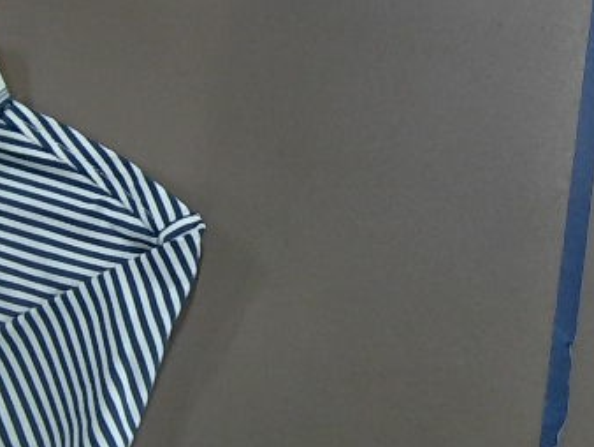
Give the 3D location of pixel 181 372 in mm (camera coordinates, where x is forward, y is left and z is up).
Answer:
(366, 50, -66)

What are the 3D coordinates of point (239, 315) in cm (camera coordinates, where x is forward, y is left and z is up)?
(36.8, 2.5, -4.1)

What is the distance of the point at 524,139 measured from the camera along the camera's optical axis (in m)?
0.36

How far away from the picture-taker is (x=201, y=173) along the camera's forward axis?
1.279 ft

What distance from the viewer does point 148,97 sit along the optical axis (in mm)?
405

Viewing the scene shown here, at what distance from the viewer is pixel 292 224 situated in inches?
14.73

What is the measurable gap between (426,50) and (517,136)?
0.06 metres

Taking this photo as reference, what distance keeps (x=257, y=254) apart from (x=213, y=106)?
0.251ft

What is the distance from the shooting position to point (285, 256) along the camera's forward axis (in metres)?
0.37

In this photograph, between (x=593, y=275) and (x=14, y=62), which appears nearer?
(x=593, y=275)

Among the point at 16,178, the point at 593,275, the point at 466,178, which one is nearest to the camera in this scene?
the point at 593,275

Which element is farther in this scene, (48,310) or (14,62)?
(14,62)

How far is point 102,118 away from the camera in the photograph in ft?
1.34

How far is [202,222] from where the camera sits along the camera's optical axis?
371 mm

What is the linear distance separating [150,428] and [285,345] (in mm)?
68

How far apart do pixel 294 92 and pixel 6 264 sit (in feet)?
0.51

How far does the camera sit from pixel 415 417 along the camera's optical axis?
0.34 m

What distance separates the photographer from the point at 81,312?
0.38m

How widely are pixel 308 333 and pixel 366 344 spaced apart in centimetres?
2.6

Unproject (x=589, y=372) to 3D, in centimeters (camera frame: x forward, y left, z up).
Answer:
(33.1, -12.4, -6.3)

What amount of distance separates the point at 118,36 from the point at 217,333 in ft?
0.52

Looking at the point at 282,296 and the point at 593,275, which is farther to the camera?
the point at 282,296

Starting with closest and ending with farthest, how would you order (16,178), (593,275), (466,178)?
(593,275)
(466,178)
(16,178)
